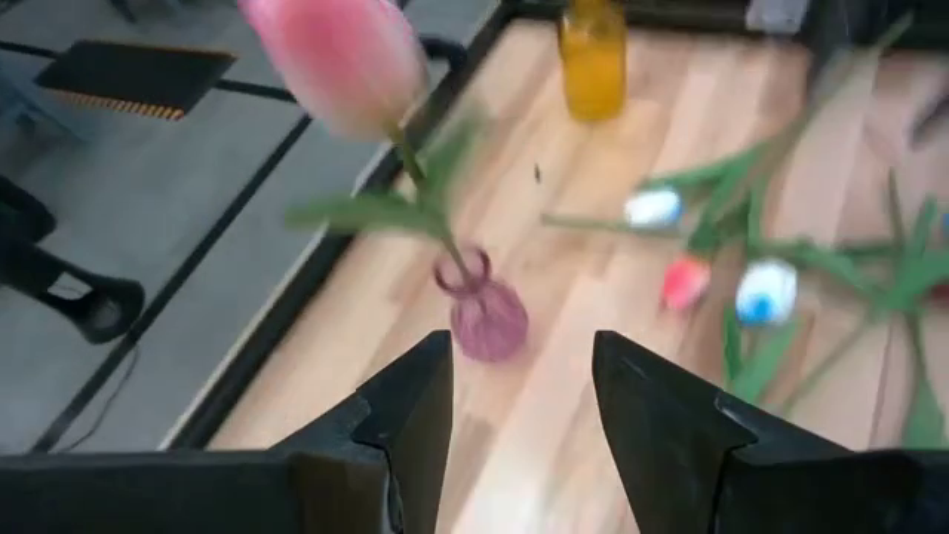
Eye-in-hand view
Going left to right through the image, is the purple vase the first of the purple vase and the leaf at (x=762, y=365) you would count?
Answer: yes
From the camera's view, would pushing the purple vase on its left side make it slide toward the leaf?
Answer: yes
